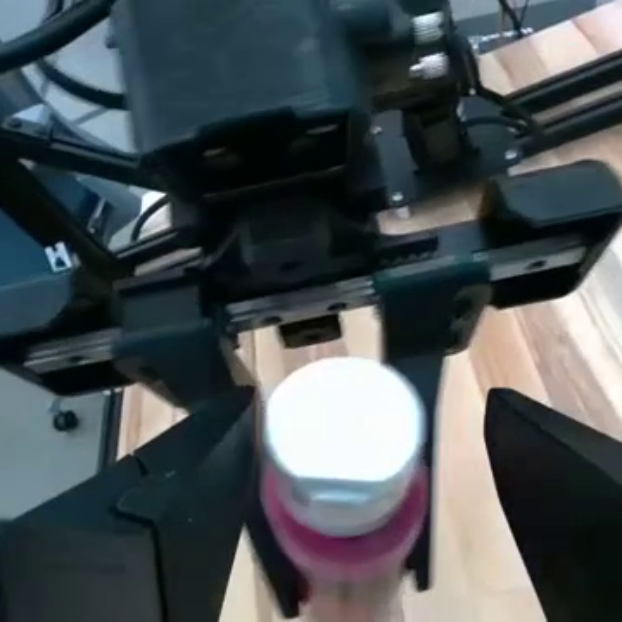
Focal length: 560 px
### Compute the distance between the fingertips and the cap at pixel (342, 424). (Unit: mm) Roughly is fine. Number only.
15

